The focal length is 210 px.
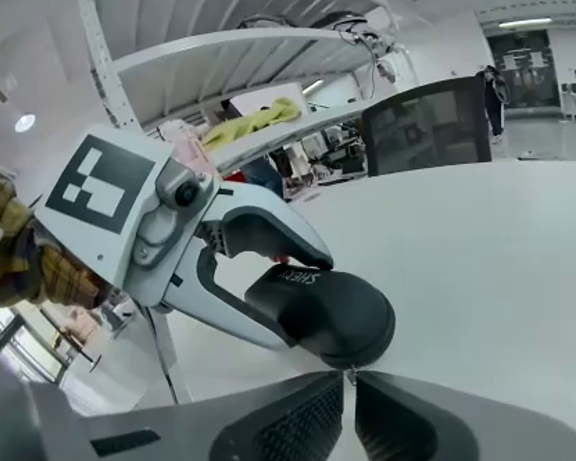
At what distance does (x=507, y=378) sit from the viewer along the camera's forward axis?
0.062 metres

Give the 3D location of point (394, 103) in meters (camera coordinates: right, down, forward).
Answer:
(0.383, -0.516, 0.708)

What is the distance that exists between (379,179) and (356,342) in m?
0.494

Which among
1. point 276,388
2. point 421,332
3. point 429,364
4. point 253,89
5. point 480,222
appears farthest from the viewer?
point 253,89

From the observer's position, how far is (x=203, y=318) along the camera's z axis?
0.429 ft

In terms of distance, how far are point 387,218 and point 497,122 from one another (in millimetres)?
4496

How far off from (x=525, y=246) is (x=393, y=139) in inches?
29.08

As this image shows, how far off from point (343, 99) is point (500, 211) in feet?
18.123

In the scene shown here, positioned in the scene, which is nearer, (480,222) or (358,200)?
(480,222)

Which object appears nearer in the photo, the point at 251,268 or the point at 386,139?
the point at 251,268

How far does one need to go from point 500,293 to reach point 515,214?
14.3 centimetres

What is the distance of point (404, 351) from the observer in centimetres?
12.4

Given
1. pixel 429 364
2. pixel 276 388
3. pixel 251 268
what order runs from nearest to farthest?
pixel 276 388 → pixel 429 364 → pixel 251 268

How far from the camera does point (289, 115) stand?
0.820 m

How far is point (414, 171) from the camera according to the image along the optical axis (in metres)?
0.453

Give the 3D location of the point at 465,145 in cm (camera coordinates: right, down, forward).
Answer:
(54.8, -30.9, 51.7)

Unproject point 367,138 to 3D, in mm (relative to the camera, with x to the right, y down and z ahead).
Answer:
(315, -403, 832)

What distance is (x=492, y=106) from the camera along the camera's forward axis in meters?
2.377

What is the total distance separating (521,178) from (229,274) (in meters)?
0.586

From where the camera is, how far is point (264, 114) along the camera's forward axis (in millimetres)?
840

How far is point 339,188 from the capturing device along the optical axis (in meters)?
0.622

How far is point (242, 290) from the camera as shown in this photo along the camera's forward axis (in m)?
0.348

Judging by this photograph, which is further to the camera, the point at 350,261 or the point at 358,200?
the point at 358,200
